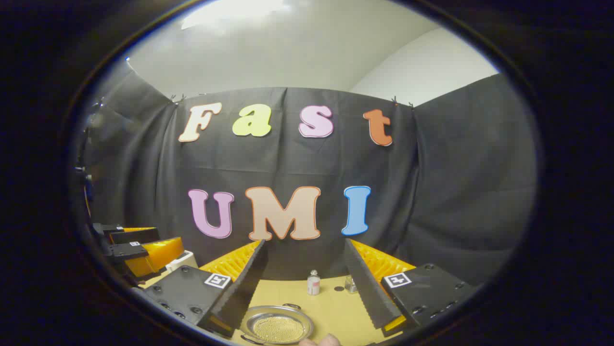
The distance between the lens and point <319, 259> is 29.0 in.
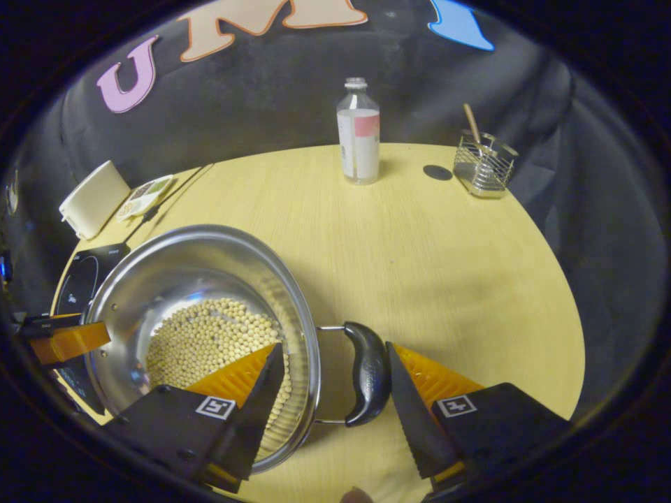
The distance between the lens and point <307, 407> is 4.0 in.
